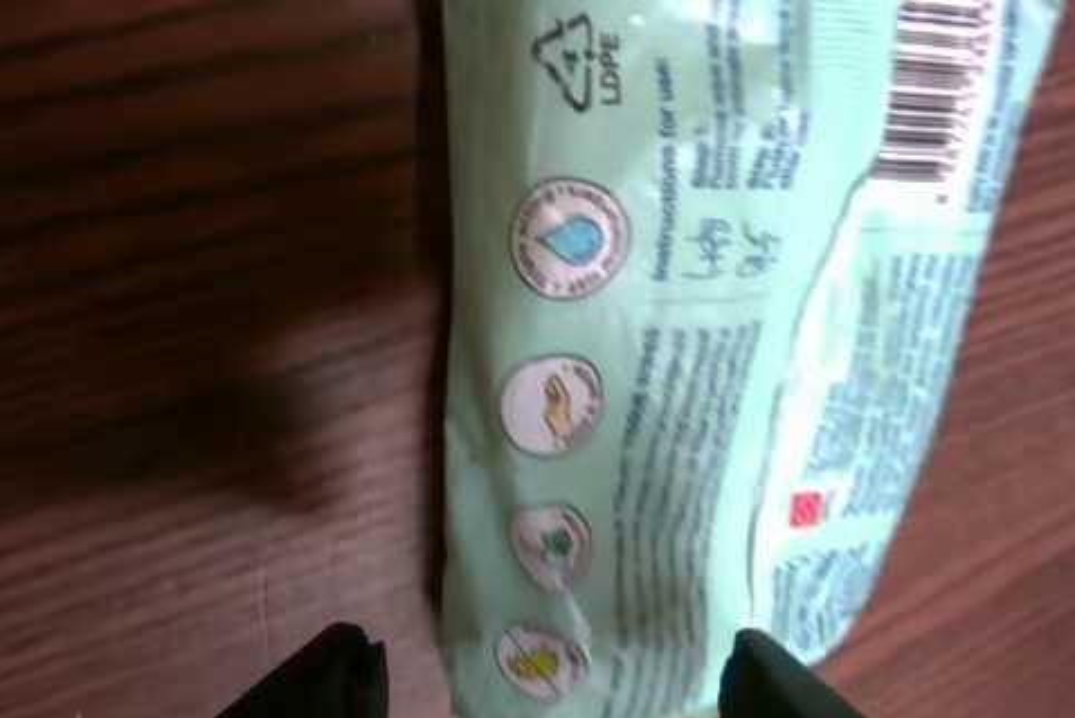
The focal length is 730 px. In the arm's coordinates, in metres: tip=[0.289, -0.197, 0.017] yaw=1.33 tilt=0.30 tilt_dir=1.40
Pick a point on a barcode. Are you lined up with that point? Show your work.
Barcode: at (936, 79)
Where the gripper would land: (528, 655)
Offset right in the image ≈ 0.050 m
Offset up in the image ≈ 0.070 m
Image right, in the arm's axes = (cos(yaw), sin(yaw)) = (cos(1.33), sin(1.33)) = (0.238, 0.971)
Image up, in the arm's axes = (-sin(yaw), cos(yaw)) = (-0.971, 0.238)
Move = offset right × image right + offset up × image up = 0.050 × (0.238, 0.971) + 0.070 × (-0.971, 0.238) = (-0.056, 0.065) m
Goal = tip + move = (0.289, -0.197) + (-0.056, 0.065) = (0.233, -0.132) m
Length of the move = √((-0.056)² + 0.065²) = 0.086 m
Lined up (within 0.02 m)? 0.086 ≥ 0.02, so no
